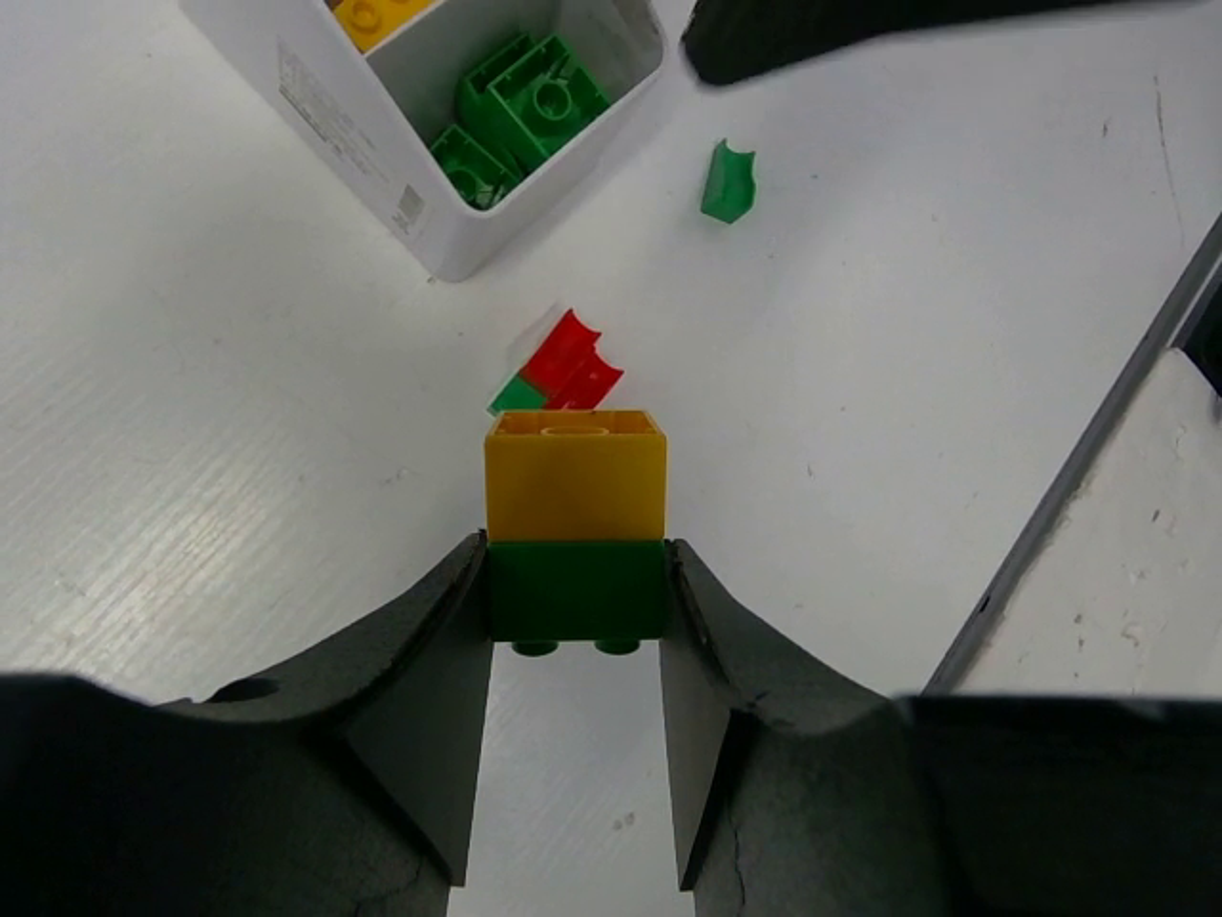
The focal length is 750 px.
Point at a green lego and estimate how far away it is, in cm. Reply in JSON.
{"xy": [732, 182], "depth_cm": 31.8}
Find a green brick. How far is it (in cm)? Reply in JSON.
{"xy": [558, 591], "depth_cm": 13.5}
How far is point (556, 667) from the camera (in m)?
0.29
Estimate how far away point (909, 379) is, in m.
0.35
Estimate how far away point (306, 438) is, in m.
0.27
